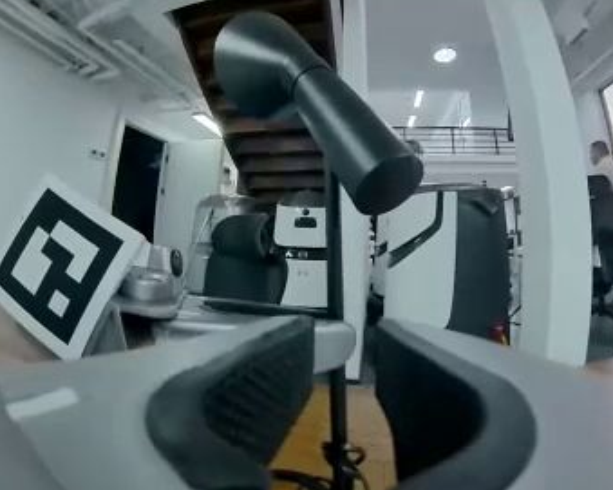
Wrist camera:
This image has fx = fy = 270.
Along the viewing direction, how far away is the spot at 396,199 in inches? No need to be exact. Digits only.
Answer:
6
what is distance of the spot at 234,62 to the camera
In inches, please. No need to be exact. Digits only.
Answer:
9
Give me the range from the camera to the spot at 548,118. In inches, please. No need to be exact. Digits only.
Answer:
30
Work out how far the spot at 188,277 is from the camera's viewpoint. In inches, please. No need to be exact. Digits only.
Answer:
92
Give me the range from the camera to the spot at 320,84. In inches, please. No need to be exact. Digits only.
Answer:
7
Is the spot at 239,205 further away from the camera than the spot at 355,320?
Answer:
yes
